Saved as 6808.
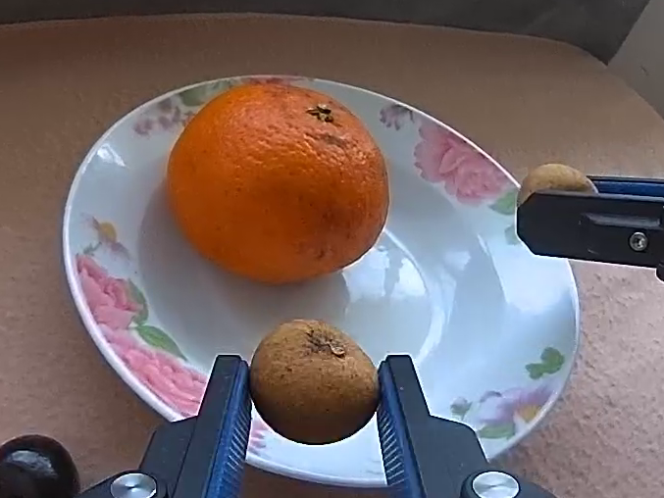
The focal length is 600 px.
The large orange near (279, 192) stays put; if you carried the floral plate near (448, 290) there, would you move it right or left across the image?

left

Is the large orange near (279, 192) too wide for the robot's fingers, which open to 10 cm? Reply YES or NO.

NO.

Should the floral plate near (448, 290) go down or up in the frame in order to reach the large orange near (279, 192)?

up

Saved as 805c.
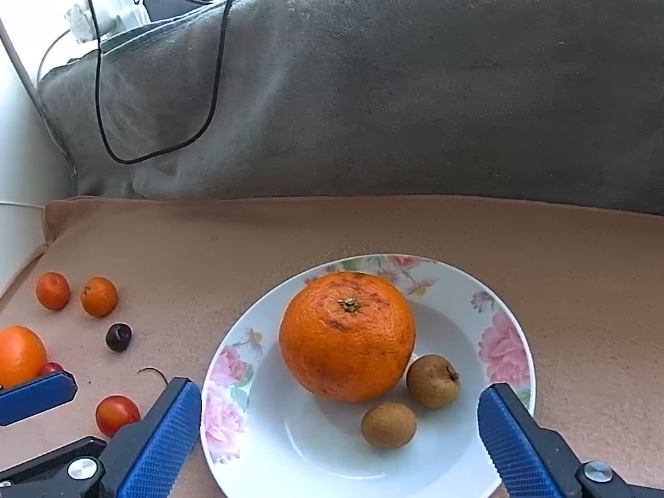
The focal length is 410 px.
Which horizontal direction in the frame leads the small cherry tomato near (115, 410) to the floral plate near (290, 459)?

right

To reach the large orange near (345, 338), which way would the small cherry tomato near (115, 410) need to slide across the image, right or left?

right

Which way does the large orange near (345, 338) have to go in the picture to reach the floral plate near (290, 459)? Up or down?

down

